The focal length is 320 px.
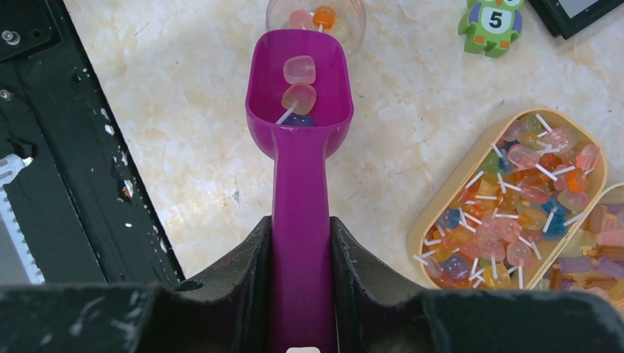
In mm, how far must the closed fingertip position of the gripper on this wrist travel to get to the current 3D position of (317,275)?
44

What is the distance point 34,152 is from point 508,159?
44.0 cm

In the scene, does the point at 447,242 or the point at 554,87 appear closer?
the point at 447,242

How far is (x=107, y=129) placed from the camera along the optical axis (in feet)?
1.012

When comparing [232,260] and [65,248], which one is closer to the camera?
[232,260]

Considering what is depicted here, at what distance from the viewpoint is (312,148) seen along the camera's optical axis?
0.143 meters

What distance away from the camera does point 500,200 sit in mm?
295

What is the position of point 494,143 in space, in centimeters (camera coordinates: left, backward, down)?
(-15.7, -27.3, -3.1)

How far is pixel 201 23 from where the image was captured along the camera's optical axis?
31.5cm

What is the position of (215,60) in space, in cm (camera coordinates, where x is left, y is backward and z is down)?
(9.6, -31.4, -11.7)

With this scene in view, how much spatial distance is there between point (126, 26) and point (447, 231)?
0.366 metres

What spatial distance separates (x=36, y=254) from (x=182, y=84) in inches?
8.39

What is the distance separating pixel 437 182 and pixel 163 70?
0.293 m

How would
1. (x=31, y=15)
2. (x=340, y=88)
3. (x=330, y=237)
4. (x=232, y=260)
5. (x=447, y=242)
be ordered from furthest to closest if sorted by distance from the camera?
(x=31, y=15) → (x=447, y=242) → (x=340, y=88) → (x=330, y=237) → (x=232, y=260)

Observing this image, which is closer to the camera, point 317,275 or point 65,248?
point 317,275

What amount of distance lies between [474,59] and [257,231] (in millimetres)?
306

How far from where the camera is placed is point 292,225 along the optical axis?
11.8 centimetres

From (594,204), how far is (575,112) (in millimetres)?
105

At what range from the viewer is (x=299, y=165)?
13.6 cm

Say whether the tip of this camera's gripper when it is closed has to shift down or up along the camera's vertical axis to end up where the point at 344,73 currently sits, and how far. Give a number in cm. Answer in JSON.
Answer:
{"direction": "up", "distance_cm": 8.3}

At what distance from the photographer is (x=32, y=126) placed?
30.3cm

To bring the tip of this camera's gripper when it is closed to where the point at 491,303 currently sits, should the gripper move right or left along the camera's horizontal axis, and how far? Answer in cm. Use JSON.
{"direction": "right", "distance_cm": 2.3}

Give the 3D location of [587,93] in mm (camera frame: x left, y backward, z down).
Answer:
(-281, -321, -87)

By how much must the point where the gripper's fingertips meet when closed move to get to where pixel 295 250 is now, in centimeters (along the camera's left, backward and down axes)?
(0.2, 3.7, 0.5)

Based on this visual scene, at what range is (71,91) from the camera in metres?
0.309

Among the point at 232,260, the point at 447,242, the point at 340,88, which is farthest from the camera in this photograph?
the point at 447,242

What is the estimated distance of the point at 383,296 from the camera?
0.200 feet
